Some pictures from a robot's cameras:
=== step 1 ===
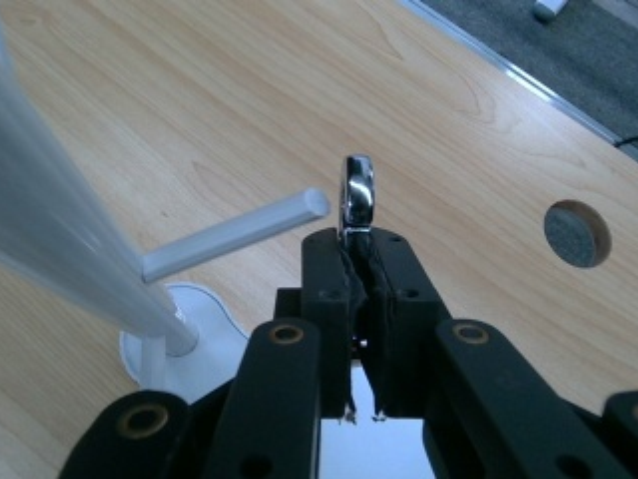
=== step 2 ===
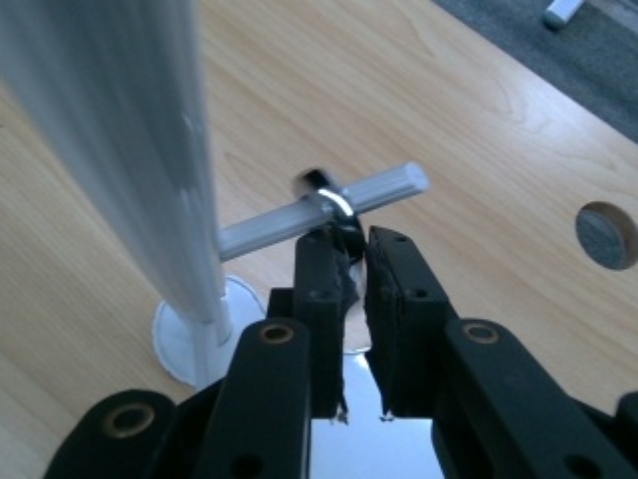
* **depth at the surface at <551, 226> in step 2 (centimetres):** 29.0
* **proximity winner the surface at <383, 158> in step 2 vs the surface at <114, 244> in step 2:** surface at <114, 244> in step 2
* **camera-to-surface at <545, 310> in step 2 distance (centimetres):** 26.9
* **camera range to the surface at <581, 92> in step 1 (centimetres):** 114.9
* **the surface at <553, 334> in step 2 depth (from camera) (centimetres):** 26.4
